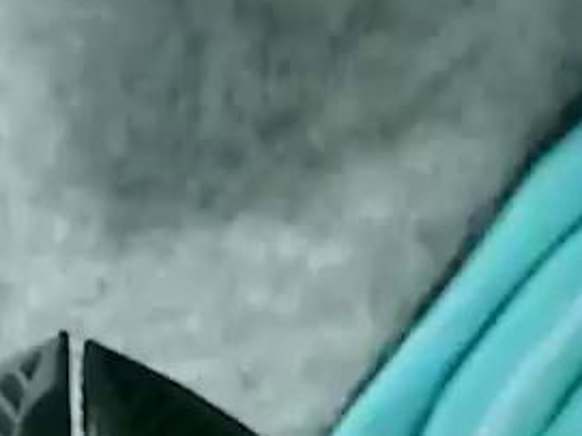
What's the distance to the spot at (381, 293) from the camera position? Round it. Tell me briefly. 15 cm.
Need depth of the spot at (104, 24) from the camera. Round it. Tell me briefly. 11 cm or so.
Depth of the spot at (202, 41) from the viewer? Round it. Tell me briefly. The depth is 11 cm.
